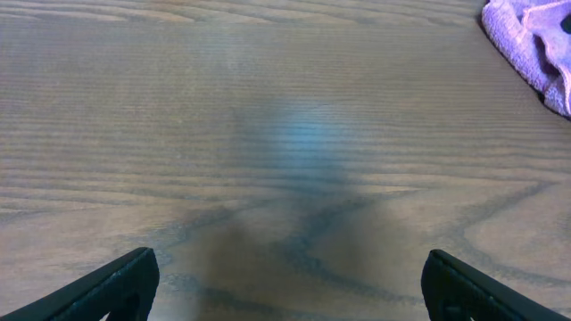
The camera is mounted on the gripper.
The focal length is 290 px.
The forward distance from the fingertips along the gripper's pointing direction to the cloth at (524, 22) is 26.2 centimetres.
Taken left-right from the claw, the cloth is located 24.6 centimetres right.
